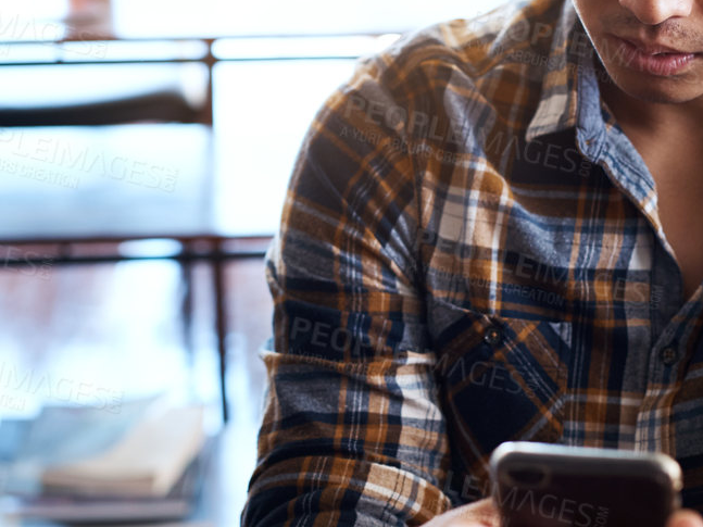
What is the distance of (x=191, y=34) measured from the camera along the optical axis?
1936 mm

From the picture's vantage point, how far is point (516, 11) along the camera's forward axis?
1291mm

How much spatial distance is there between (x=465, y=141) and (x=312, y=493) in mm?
272

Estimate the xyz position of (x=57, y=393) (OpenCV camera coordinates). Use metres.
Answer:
(-0.47, 0.21, 2.75)

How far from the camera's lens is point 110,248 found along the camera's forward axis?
133 inches

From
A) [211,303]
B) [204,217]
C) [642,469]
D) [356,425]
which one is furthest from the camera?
[211,303]

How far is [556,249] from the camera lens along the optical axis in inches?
47.2

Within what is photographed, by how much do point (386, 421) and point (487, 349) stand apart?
92 mm

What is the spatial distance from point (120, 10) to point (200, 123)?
35 cm

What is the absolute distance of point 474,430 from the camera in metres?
1.22

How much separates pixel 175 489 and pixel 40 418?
8.7 inches

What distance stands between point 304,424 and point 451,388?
0.12 meters

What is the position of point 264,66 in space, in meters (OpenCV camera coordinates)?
(-0.17, -0.39, 3.27)

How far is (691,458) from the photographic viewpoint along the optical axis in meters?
1.21

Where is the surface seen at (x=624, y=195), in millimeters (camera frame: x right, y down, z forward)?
(198, -49, 1201)

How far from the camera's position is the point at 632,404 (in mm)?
1210

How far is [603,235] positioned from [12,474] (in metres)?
1.02

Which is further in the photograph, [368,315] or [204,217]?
[204,217]

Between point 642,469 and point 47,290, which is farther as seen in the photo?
point 47,290

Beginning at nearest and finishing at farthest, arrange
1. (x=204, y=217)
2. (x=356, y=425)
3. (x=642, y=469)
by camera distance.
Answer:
(x=642, y=469), (x=356, y=425), (x=204, y=217)

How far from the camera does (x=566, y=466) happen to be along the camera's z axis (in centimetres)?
80

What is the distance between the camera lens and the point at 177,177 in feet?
7.43

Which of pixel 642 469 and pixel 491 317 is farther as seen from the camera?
pixel 491 317
